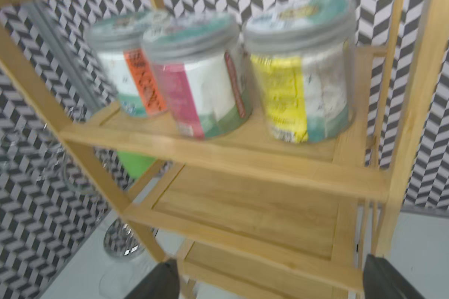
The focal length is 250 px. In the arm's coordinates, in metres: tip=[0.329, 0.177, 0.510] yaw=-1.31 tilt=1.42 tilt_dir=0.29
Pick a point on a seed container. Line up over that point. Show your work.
Seed container: at (300, 74)
Going straight down, the gripper lands: below the image
Offset right in the image ≈ 0.034 m
Offset up in the image ≈ 0.109 m
Image right, in the arm's axes = (cos(yaw), sin(yaw)) = (cos(-1.31), sin(-1.31)) = (0.258, -0.966)
Image up, in the arm's axes = (-sin(yaw), cos(yaw)) = (0.966, 0.258)
Move = offset right × image right + offset up × image up = 0.034 × (0.258, -0.966) + 0.109 × (0.966, 0.258) = (0.114, -0.005) m
Goal = tip + move = (0.329, 0.177) + (0.114, -0.005) = (0.443, 0.172) m
Distance to move = √(0.114² + (-0.005)²) = 0.114 m
Lined up before the move (within 0.02 m)? 0.114 ≥ 0.02, so no
